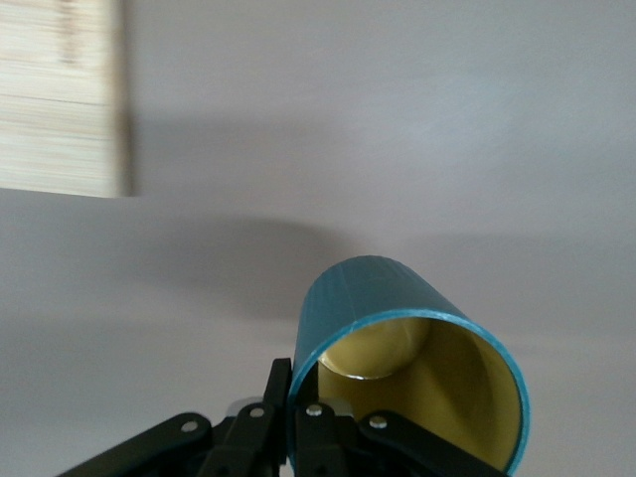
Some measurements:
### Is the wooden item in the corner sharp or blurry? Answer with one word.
Blurry

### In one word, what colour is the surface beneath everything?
Grey

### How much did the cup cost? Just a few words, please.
Can't tell from the photo.

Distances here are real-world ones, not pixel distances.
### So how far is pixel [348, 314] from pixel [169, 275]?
around 20.7 centimetres

